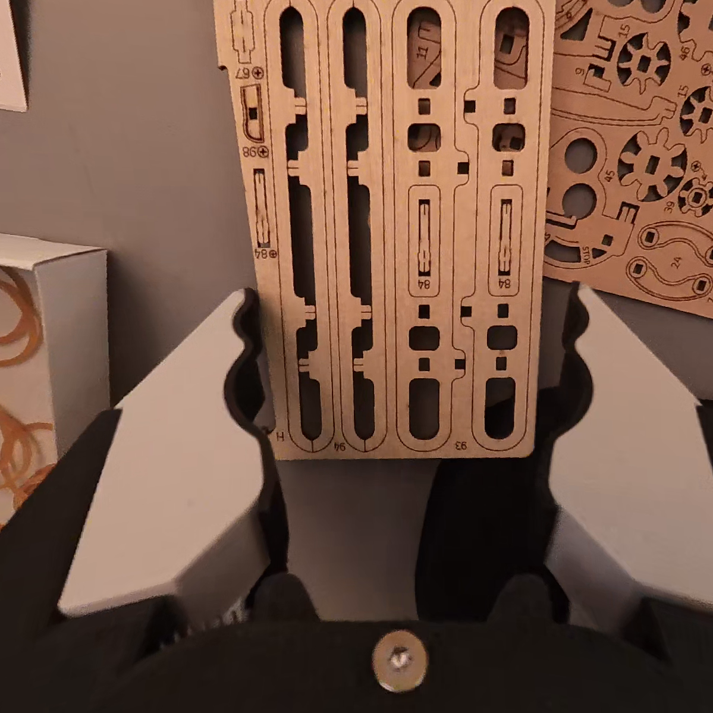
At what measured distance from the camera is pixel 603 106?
0.426ft

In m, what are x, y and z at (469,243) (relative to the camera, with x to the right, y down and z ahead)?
(0.034, -0.033, 0.134)

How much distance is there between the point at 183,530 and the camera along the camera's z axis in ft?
0.239

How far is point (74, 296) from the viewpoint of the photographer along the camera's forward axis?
0.457 ft

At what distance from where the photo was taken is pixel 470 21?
0.120 m

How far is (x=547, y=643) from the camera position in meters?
0.051

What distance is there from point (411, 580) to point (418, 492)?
4.0 centimetres

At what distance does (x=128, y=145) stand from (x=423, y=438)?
0.404 ft

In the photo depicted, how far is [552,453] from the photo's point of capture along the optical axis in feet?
0.250

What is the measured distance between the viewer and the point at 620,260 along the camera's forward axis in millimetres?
145

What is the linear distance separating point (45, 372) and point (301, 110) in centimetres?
11.5

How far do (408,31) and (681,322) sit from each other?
12.9 centimetres

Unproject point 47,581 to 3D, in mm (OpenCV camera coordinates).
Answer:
(-38, 28, 69)

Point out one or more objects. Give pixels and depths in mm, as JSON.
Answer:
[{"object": "small wooden sheet", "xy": [387, 153], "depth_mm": 131}, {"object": "grey table", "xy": [122, 158], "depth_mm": 145}]

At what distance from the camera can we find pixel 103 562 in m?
0.070
